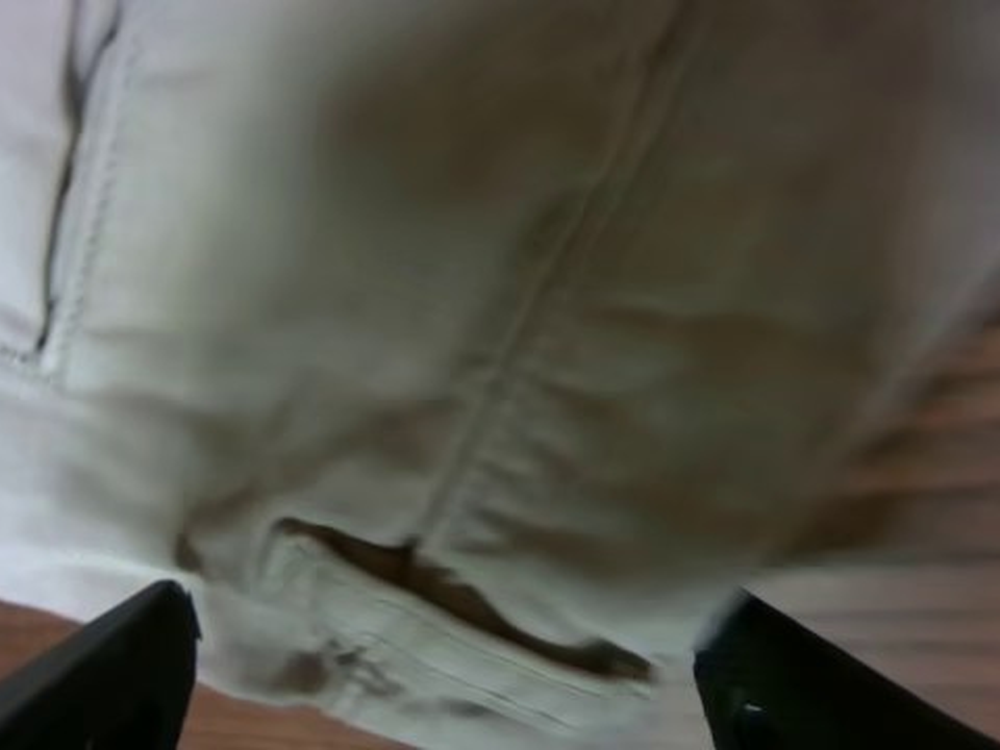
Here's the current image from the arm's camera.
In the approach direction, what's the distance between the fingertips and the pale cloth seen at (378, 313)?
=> Roughly 0.02 meters ahead of the tips.
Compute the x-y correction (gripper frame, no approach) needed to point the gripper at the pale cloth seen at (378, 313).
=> Shift 0.01 meters to the left and 0.04 meters up.
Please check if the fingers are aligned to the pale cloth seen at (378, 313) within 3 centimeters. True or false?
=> False
